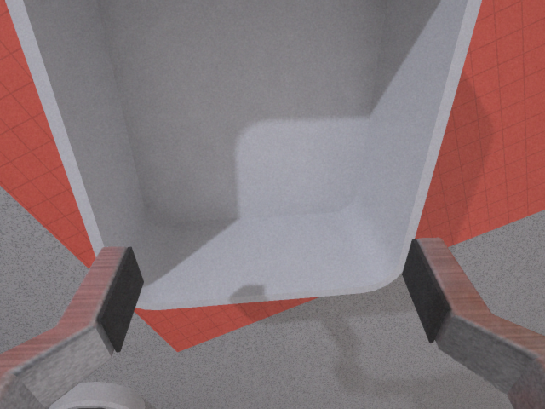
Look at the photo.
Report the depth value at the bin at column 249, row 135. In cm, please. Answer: 22
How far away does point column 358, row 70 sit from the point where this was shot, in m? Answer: 0.21
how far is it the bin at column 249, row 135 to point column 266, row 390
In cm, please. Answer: 30
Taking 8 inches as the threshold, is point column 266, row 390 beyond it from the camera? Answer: Yes
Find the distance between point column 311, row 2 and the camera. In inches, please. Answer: 7
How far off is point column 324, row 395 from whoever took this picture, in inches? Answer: 16
